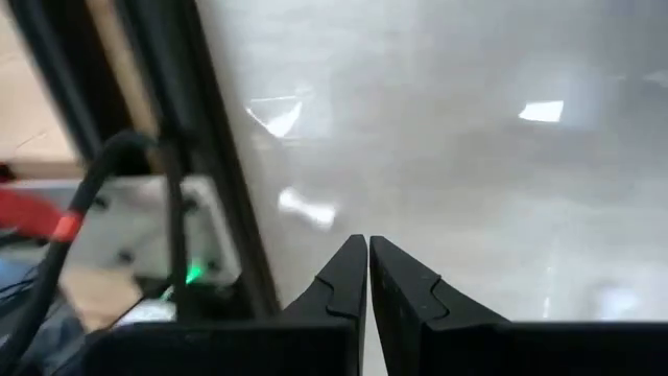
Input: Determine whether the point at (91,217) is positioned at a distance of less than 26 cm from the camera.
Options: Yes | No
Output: Yes
